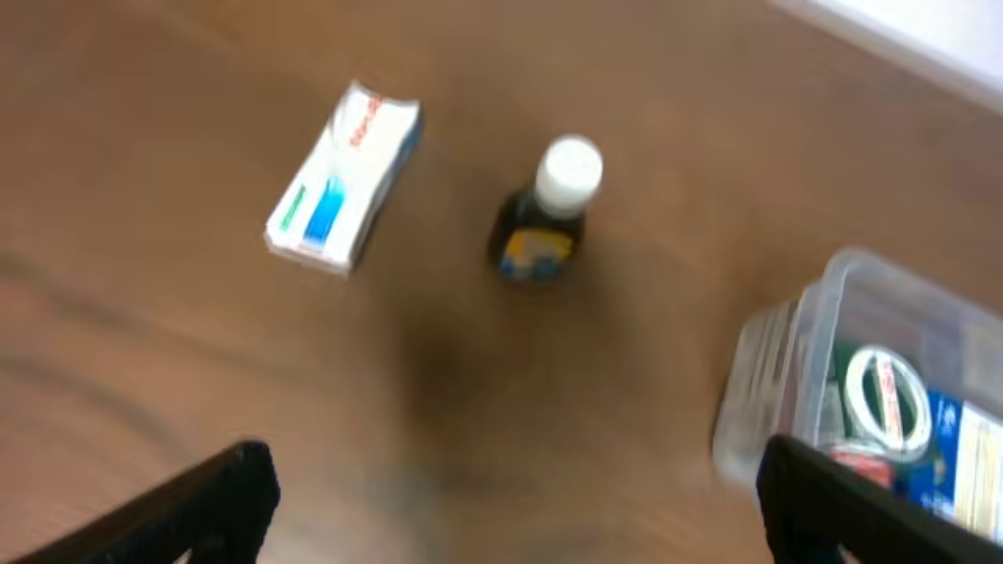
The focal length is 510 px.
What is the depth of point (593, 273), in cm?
35.4
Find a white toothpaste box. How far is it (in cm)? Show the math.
Position in the image: (339, 187)
Endpoints: (307, 157), (384, 197)
Span in the image = sqrt((384 - 307)^2 + (197 - 157)^2) = 87 px
True span ≈ 5.2 cm
Depth = focal length * true span / span in the image = 510 * 5.2 / 87 = 30.5 cm
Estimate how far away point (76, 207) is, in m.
0.305
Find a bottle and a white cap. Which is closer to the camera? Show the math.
Bottle: pixel (538, 232), depth ≈ 28.2 cm
White cap: pixel (569, 174), depth ≈ 24.5 cm
Compare the depths: 24.5 < 28.2
Answer: white cap
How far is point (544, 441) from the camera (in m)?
0.308
